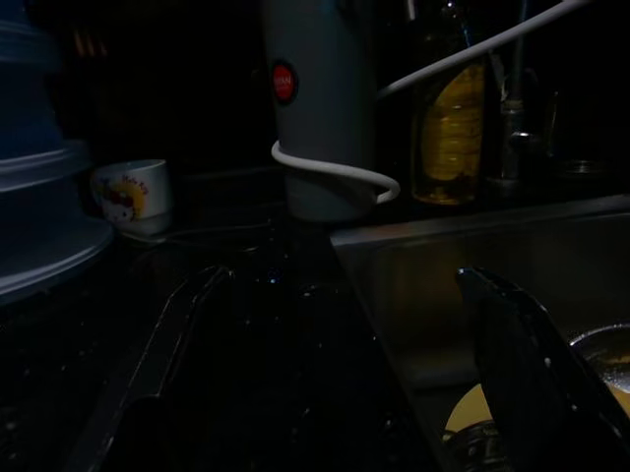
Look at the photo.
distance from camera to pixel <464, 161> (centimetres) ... 46.5
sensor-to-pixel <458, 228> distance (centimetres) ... 45.8
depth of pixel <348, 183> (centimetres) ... 42.2
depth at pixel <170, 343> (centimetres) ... 7.0
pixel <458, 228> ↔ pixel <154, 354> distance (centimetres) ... 43.4
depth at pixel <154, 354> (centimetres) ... 6.8
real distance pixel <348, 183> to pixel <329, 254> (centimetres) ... 9.4
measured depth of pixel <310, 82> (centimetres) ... 38.9
